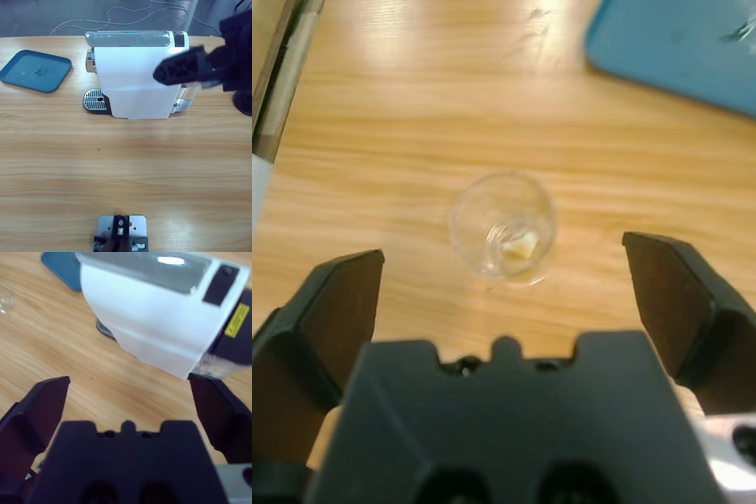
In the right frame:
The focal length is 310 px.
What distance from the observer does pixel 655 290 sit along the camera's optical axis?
9.6cm

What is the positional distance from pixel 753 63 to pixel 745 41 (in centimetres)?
2.5

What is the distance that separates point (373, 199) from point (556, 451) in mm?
347

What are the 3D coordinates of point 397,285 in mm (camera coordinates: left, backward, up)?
(108, -316, -34)

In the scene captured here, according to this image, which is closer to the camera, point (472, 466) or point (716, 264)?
point (472, 466)

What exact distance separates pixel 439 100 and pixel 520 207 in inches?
6.11

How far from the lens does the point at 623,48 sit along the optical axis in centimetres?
31.2

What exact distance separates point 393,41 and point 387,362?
17.15 inches

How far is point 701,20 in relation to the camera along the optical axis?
300 millimetres

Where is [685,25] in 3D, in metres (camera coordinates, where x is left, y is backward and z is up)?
(-0.171, -0.302, 0.213)

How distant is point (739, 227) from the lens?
0.25 meters

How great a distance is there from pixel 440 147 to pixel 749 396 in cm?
32.8

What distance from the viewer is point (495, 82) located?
0.34 m

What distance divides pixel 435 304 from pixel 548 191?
0.503 feet

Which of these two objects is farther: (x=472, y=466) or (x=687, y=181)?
(x=687, y=181)

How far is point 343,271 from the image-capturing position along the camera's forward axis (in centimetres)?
9.0

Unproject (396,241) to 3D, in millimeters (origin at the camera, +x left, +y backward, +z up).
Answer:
(112, -326, 11)

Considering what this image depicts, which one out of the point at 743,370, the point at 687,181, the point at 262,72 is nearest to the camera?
the point at 743,370

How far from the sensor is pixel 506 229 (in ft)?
0.99

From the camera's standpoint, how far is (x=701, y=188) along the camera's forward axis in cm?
26.7

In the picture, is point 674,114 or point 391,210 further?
point 391,210

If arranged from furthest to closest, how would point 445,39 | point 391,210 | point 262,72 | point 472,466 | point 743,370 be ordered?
point 262,72
point 445,39
point 391,210
point 743,370
point 472,466

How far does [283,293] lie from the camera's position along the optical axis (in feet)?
1.13
